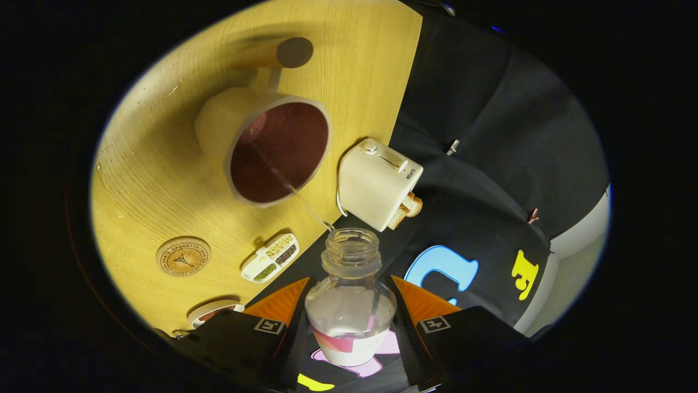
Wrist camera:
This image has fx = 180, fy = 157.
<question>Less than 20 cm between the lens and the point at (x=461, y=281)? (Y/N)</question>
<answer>N</answer>
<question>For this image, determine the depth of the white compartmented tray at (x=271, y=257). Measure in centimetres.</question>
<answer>It's roughly 34.4 cm from the lens.</answer>
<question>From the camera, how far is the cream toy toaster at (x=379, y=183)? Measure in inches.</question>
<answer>About 13.8 in.</answer>
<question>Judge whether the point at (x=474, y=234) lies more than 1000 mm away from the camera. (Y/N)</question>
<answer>N</answer>
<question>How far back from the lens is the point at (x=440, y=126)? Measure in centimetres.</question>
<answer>The camera is 80.5 cm from the point at (x=440, y=126).</answer>
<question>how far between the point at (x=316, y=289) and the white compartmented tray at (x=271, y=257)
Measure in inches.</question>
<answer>Around 11.5 in, point to point.</answer>
